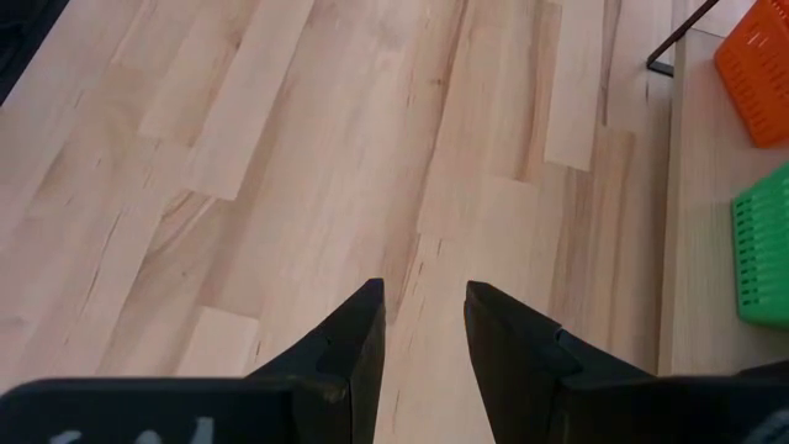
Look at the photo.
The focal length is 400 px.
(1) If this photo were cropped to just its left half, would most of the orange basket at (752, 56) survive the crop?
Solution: No.
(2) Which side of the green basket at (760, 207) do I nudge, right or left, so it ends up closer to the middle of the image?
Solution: Right.
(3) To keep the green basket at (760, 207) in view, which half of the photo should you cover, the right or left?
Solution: Left.
